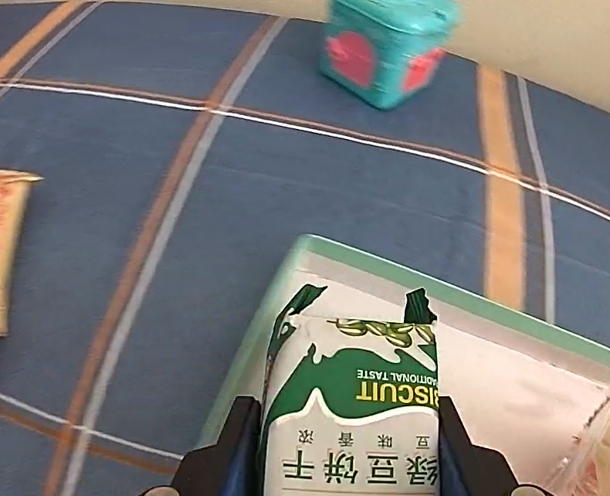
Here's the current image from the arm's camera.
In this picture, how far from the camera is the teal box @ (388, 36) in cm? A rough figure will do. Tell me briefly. Looks like 30cm.
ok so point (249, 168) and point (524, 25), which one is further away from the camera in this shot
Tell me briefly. Probably point (524, 25).
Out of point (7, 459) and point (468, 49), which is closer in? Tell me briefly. Point (7, 459) is in front.
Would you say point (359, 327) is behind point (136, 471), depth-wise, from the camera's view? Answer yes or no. no
